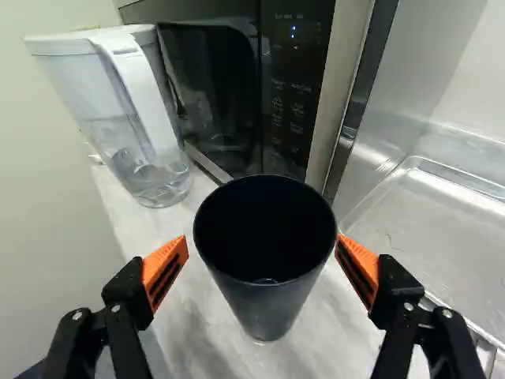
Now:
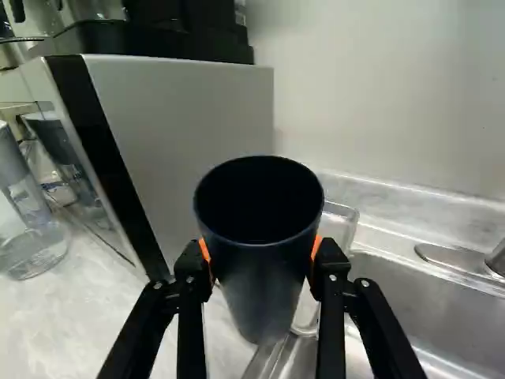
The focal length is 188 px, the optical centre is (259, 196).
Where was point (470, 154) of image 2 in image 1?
out of view
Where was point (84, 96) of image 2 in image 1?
out of view
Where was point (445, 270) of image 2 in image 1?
out of view
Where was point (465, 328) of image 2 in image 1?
out of view
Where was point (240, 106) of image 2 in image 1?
[462, 23]
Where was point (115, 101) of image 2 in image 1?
out of view
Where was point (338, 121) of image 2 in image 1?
out of view
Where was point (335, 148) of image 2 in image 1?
out of view
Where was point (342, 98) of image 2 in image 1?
out of view
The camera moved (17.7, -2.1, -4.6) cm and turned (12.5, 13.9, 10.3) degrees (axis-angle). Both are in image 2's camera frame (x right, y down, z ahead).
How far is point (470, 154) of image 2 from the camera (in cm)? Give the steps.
In image 1: out of view, so can't triangulate
Estimated depth: about 34.6 cm
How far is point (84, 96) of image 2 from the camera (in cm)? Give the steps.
In image 1: out of view, so can't triangulate
Estimated depth: about 16.1 cm
